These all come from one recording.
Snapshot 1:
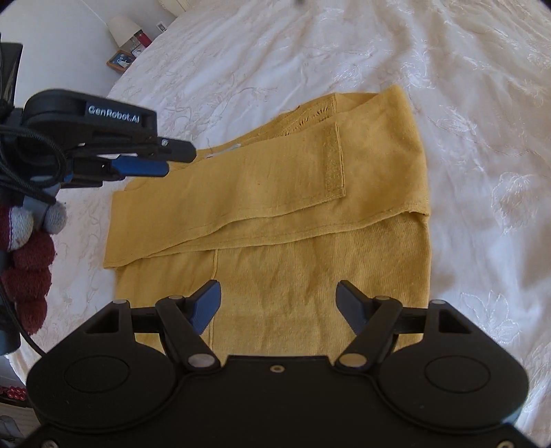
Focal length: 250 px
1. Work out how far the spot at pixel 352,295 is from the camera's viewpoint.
11.0 centimetres
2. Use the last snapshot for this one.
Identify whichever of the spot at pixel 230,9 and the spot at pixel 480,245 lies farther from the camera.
the spot at pixel 230,9
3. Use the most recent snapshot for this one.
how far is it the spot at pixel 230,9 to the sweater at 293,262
86.5 centimetres
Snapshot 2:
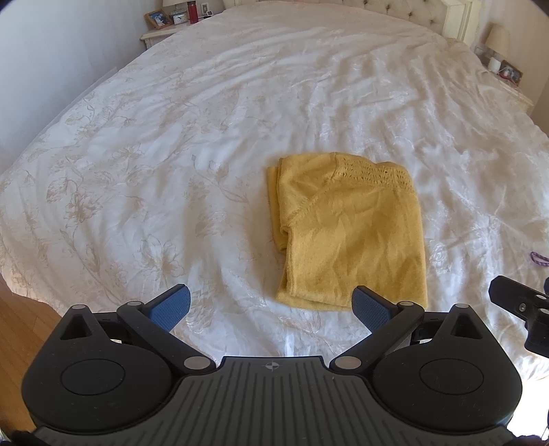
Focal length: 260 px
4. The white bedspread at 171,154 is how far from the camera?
40.3 centimetres
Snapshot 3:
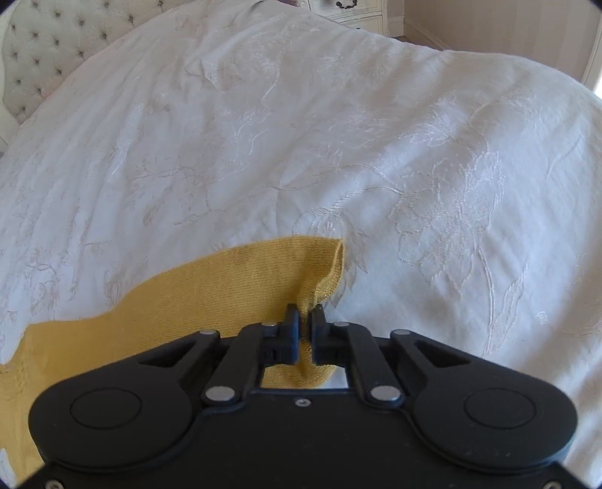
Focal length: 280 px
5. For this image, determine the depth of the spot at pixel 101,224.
31.5 centimetres
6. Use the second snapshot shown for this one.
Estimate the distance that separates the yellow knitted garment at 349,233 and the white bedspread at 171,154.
31.6 centimetres
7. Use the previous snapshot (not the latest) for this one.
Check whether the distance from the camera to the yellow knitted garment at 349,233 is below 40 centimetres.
yep
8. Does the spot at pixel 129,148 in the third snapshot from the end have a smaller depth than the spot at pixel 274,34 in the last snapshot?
yep
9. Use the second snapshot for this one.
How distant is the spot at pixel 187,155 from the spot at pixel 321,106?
28.5 centimetres
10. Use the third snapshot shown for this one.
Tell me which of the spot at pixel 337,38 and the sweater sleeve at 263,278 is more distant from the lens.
the spot at pixel 337,38
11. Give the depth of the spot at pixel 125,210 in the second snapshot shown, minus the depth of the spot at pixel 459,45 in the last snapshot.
-77.8 centimetres
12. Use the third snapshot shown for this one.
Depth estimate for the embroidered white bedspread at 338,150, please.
26.4 centimetres
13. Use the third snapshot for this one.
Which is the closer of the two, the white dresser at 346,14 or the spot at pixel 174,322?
the spot at pixel 174,322
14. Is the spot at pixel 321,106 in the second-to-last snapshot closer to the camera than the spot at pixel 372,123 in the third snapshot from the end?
nope
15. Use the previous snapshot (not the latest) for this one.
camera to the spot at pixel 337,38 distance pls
74.3 centimetres
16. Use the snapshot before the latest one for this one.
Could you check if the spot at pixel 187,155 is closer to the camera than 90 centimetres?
yep
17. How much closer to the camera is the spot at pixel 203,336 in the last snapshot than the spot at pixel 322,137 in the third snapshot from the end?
15.5 centimetres
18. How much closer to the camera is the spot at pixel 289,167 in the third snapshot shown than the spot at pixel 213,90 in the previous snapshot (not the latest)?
24.4 centimetres
